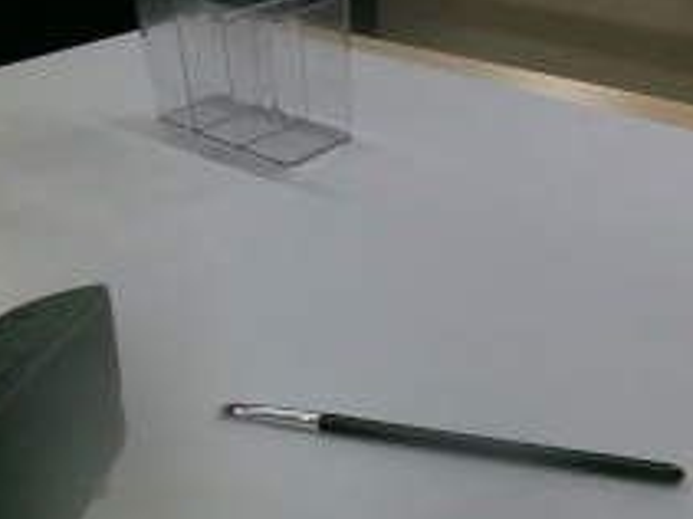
Query: the point at (313, 133) further than 0.2 m from cam
Result: yes
Query: How far apart are the point at (313, 133) and the point at (402, 300) in real space, point to point?
Result: Best guess: 0.157 m.
Query: What depth does the camera see the point at (648, 336) at?
Result: Roughly 0.272 m from the viewpoint.
Query: What's the 3D distance the point at (435, 369) to the point at (24, 287)?
Result: Looks like 0.186 m.
Query: Which is the more distant of the point at (461, 41) and the point at (402, 300)?
Result: It's the point at (461, 41).
